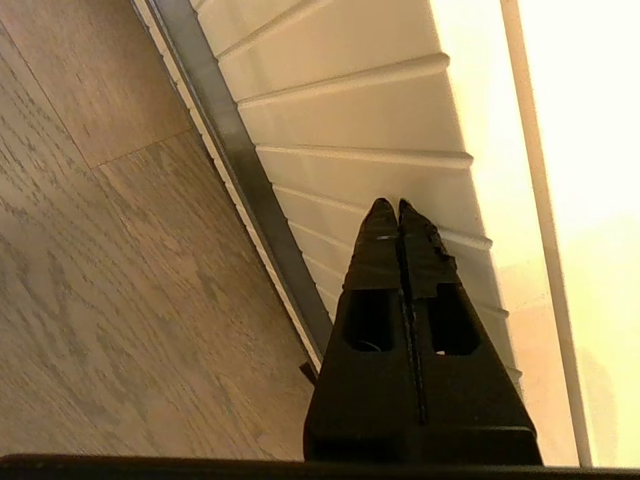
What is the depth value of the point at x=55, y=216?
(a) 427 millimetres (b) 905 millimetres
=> a
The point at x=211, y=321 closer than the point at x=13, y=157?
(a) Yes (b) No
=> b
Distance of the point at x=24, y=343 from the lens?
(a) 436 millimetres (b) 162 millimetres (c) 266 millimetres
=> a
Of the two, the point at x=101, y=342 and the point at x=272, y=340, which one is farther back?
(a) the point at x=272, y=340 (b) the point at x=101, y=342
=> a
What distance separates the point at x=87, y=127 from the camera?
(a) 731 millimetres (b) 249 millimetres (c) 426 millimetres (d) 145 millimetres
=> c
